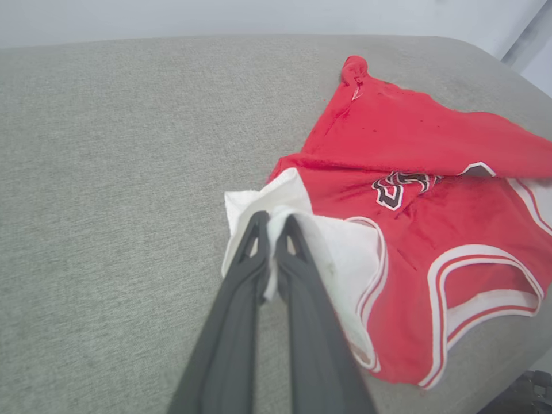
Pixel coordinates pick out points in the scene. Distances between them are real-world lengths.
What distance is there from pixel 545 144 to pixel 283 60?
33.1 cm

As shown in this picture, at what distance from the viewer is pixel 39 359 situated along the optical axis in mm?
158

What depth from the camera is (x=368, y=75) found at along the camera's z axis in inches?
14.19

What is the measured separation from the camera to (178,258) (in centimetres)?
19.7

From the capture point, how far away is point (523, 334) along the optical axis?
22.5 cm

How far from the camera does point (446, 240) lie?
241 millimetres

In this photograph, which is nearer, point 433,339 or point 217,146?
point 433,339

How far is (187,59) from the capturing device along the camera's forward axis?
1.098 feet

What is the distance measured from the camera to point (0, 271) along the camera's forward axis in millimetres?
175

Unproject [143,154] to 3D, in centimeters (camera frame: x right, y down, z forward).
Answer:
(-11.1, -4.4, 23.9)

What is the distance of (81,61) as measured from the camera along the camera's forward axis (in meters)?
0.312

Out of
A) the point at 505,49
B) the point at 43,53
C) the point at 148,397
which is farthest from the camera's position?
the point at 505,49

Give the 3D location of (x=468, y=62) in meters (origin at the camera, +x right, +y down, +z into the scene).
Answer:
(0.340, -0.256, 0.470)

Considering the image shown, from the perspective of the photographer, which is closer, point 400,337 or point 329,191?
point 400,337

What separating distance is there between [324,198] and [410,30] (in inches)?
29.62

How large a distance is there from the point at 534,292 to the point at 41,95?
491 millimetres

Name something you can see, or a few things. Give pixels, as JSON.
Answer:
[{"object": "white sleeve", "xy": [345, 246]}]

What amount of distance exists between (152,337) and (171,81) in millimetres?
254
